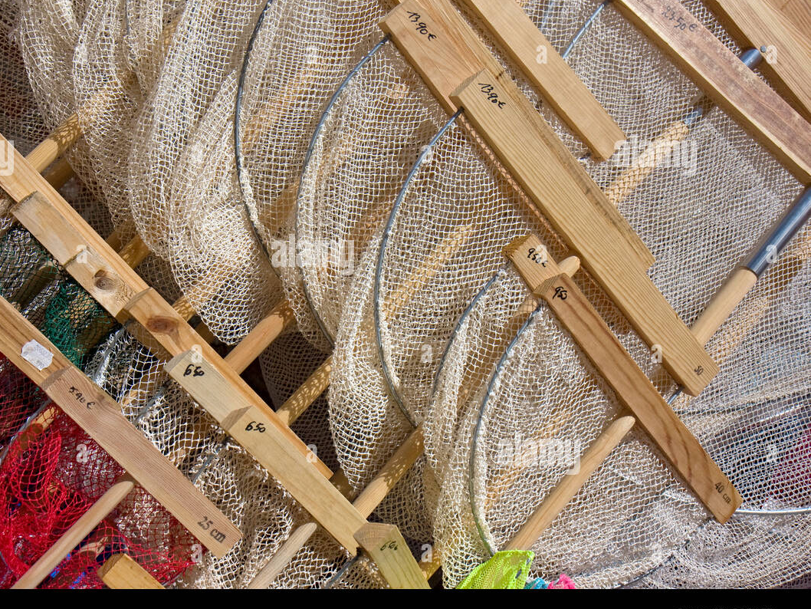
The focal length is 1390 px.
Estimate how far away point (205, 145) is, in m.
1.675
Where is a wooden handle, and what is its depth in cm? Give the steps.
Position in the image: (76, 534)
Edges: (13, 587), (132, 478)
Size in pixels = √((132 - 13)² + (587 - 478)²) = 161 px
Physical size ≈ 17.8 cm
Distance = focal length · physical size / size in pixels = 1390 · 17.8 / 161 = 153.7 cm
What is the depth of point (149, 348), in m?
1.611
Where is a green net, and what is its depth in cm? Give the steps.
Position in the image: (501, 571)
Edges: (458, 587), (533, 558)
Size in pixels = √((533 - 458)² + (587 - 558)²) = 80 px
Physical size ≈ 9.2 cm
Distance = focal length · physical size / size in pixels = 1390 · 9.2 / 80 = 159.8 cm
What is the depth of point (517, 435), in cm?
164.5
